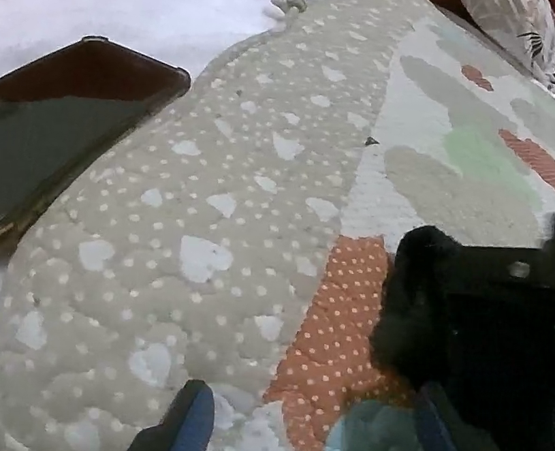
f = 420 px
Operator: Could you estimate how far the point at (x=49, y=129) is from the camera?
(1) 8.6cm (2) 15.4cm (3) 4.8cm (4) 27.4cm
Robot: (2) 15.4cm
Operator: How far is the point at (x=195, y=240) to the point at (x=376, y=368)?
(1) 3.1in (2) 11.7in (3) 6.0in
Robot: (1) 3.1in
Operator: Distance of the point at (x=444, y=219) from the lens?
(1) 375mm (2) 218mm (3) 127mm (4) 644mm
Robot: (2) 218mm
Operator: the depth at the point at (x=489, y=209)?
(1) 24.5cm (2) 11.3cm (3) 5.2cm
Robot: (1) 24.5cm
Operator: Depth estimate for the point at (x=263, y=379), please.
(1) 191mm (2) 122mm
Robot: (2) 122mm
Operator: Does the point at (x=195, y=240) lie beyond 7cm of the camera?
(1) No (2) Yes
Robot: (2) Yes
